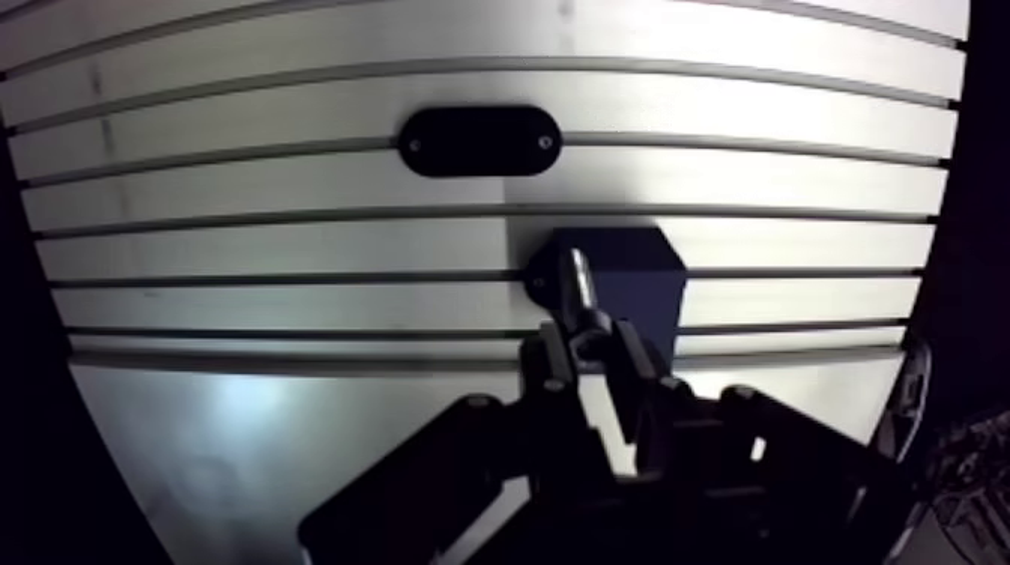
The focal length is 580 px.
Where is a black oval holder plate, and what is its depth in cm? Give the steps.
Pixel: (460, 140)
Endpoints: (397, 143), (561, 139)
Size in pixels = √((561 - 397)² + (143 - 139)²) = 164 px
Physical size ≈ 10.4 cm
Distance = focal length · physical size / size in pixels = 580 · 10.4 / 164 = 36.8 cm
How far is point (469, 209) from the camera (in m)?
0.396
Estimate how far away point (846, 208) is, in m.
0.376
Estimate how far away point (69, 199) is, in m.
0.391
